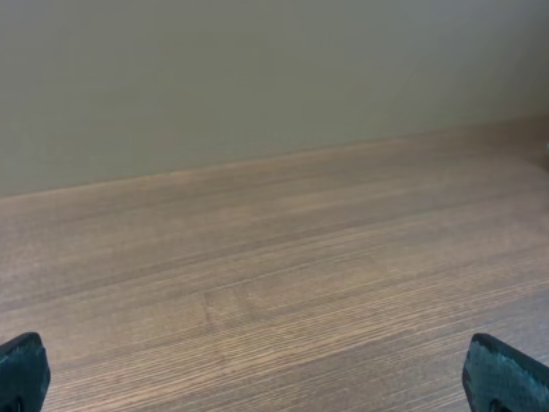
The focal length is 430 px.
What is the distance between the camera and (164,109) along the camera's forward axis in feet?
1.859

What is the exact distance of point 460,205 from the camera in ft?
1.706

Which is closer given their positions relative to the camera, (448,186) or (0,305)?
(0,305)

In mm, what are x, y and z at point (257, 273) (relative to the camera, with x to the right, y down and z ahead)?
(-16, 63, 407)

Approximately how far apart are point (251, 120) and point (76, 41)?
9.63 inches

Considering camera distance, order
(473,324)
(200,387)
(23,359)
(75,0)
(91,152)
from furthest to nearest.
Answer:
(91,152) > (75,0) > (473,324) > (200,387) > (23,359)

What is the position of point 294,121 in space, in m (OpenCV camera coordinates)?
(0.029, -0.125, 0.641)

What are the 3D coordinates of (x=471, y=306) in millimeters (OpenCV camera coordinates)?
(165, 84, 367)

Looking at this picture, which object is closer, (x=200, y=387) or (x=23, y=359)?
(x=23, y=359)

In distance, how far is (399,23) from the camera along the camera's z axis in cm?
62.2

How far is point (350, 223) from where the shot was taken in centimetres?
48.4

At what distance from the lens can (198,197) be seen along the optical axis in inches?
21.27

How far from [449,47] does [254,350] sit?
1.874 ft

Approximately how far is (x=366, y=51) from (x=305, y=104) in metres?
0.116

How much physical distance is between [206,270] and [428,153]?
1.360ft

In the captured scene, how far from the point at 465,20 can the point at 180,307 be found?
59.8cm

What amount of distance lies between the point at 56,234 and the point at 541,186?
593mm

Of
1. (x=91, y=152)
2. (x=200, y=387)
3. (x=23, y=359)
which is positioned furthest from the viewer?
(x=91, y=152)

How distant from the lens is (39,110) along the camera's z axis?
514 millimetres

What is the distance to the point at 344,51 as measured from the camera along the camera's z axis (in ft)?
2.015

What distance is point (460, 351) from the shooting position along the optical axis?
325 mm

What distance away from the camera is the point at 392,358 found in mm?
320

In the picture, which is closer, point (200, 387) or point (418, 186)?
point (200, 387)
